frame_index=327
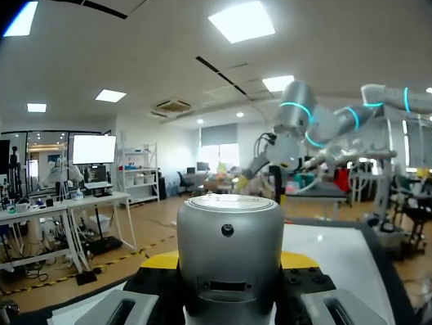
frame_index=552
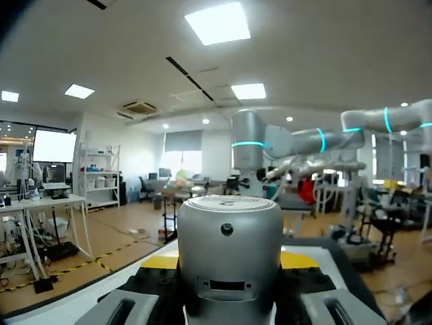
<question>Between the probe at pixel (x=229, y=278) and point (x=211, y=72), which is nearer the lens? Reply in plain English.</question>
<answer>Of the two, point (x=211, y=72) and the probe at pixel (x=229, y=278), the one nearest the camera is the probe at pixel (x=229, y=278).</answer>
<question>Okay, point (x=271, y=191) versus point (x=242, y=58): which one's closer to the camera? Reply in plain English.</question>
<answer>Depth-wise, of point (x=271, y=191) and point (x=242, y=58), the nearer is point (x=271, y=191).</answer>
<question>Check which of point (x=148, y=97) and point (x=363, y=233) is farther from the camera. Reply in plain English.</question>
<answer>When point (x=148, y=97) and point (x=363, y=233) are compared by camera distance, the farther is point (x=148, y=97).</answer>
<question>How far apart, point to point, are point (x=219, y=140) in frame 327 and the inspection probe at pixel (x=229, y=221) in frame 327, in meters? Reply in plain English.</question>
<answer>The 3D distance between point (x=219, y=140) in frame 327 and the inspection probe at pixel (x=229, y=221) in frame 327 comes to 5.60 m.</answer>
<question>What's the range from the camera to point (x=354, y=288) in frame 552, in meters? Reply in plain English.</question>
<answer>The camera sees point (x=354, y=288) in frame 552 at a depth of 0.23 m.</answer>
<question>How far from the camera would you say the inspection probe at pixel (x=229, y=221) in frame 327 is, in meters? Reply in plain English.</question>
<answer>From the lens, the inspection probe at pixel (x=229, y=221) in frame 327 is about 0.07 m away.</answer>
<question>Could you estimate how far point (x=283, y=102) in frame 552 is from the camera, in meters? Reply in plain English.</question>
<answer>The camera sees point (x=283, y=102) in frame 552 at a depth of 3.51 m.</answer>
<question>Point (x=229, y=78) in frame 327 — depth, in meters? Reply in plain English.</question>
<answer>The image puts point (x=229, y=78) in frame 327 at a depth of 2.94 m.</answer>
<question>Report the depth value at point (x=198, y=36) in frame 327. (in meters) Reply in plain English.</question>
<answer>Along the camera's viewing axis, point (x=198, y=36) in frame 327 is 1.75 m out.</answer>
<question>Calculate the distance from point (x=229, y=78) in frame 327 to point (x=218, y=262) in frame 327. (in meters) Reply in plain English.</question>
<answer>The Euclidean distance from point (x=229, y=78) in frame 327 to point (x=218, y=262) in frame 327 measures 3.30 m.</answer>
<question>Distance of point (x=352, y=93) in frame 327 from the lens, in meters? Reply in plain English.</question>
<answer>Looking through the camera, point (x=352, y=93) in frame 327 is about 2.70 m away.</answer>
